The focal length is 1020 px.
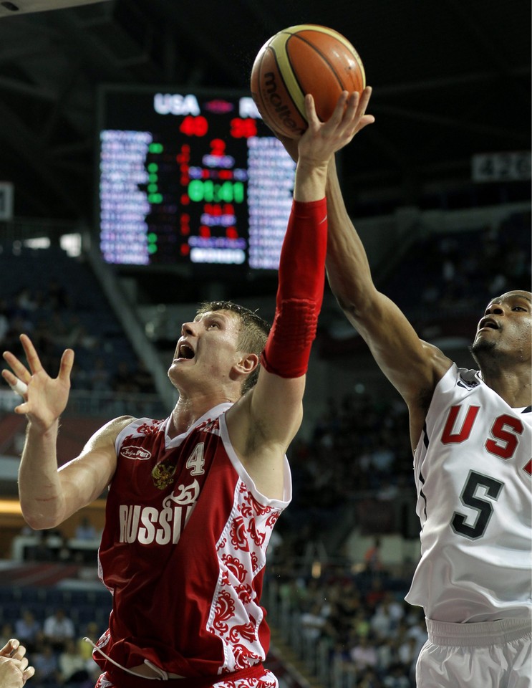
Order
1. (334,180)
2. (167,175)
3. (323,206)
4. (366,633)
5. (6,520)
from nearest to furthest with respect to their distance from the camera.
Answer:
(323,206), (334,180), (366,633), (167,175), (6,520)

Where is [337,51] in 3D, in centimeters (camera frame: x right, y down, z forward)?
(21, -84, 294)

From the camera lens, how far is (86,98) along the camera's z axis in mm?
23031

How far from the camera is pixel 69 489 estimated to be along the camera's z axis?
113 inches

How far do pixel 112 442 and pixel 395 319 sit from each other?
1.01m

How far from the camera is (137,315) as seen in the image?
64.4ft

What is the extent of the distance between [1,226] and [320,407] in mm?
8065

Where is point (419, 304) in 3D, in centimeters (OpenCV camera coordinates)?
(326, -84, 2153)

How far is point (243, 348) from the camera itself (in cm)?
316

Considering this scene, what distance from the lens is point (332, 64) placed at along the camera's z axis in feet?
9.48

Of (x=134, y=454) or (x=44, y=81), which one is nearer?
(x=134, y=454)

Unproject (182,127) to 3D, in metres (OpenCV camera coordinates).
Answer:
(-1.25, -3.22, 15.16)

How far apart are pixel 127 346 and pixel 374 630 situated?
8.45m

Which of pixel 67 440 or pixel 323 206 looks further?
pixel 67 440

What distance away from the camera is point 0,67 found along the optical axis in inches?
876

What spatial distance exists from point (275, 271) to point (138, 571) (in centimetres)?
1248

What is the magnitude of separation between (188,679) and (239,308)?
1.16m

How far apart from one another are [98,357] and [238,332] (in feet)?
49.9

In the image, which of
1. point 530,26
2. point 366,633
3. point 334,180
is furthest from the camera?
point 530,26

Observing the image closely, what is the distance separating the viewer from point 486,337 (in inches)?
142

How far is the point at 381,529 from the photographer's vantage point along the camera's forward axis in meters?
16.9

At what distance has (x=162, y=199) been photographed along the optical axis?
14984mm

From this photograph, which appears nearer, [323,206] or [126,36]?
[323,206]
